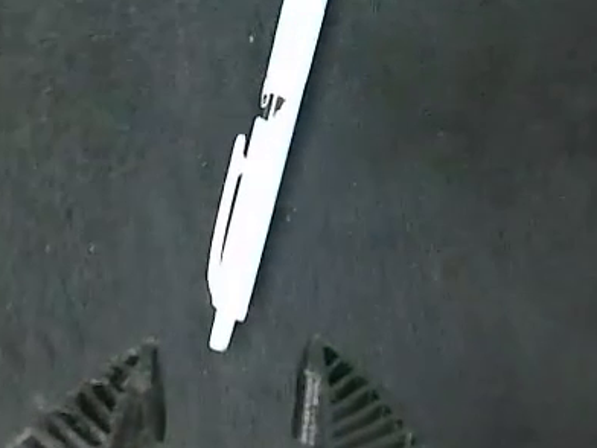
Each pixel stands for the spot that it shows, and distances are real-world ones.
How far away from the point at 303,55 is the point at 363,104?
0.86 inches

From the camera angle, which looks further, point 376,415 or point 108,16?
point 108,16

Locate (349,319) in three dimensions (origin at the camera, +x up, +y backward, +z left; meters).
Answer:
(-0.028, -0.207, -0.015)

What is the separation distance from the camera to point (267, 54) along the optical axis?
0.641ft

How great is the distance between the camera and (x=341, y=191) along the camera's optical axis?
20.2cm

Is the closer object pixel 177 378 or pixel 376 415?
pixel 376 415

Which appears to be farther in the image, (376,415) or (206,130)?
(206,130)

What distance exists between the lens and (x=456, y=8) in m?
0.200

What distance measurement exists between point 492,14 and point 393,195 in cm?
5.5

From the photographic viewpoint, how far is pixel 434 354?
8.33 inches

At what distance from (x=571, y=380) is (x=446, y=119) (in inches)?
3.44

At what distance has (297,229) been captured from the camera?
7.95 inches

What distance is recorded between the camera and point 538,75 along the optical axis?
0.205 meters

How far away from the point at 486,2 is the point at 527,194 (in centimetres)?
5.4

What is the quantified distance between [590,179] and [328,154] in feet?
0.245

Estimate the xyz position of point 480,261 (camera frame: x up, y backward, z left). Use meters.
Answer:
(-0.011, -0.209, -0.052)

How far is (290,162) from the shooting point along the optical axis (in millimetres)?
199

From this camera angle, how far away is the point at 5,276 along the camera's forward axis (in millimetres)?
195

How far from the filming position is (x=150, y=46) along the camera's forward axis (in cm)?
19.2

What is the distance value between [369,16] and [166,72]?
5.7 cm

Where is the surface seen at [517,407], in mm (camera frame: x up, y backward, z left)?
(-56, -217, -66)
